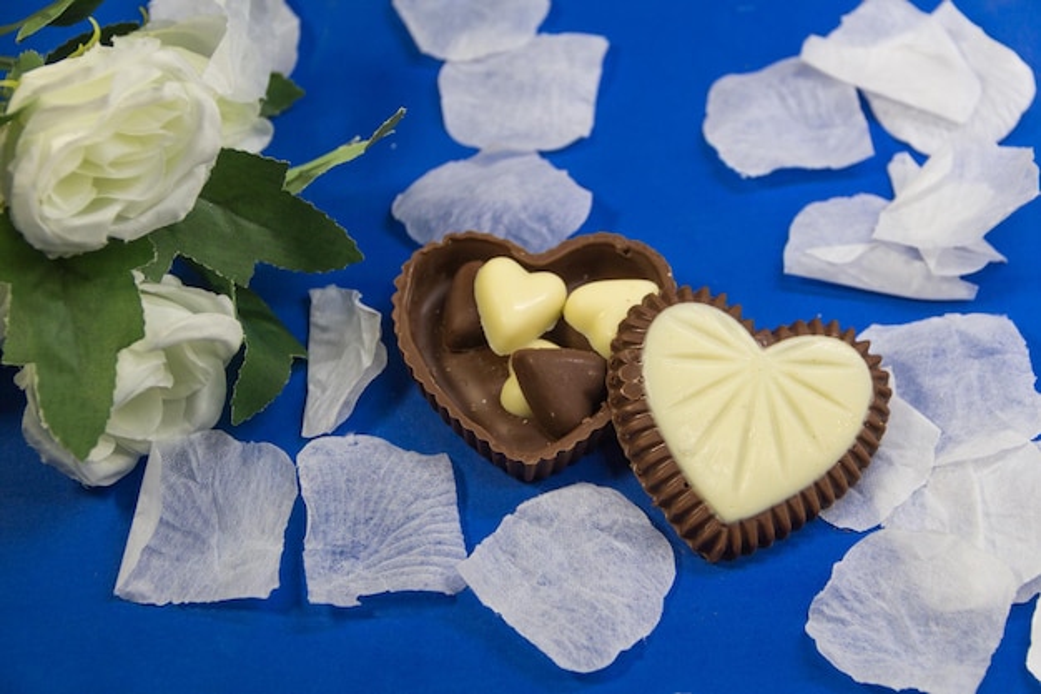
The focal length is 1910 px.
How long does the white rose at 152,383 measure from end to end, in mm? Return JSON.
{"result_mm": 58}

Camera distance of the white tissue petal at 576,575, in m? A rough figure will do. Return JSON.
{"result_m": 0.46}

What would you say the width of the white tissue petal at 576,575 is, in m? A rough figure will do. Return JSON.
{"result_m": 0.05}

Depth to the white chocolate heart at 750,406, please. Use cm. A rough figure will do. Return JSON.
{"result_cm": 46}

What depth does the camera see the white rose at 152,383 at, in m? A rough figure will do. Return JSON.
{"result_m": 0.45}

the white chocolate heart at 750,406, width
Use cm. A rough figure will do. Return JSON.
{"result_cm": 5}

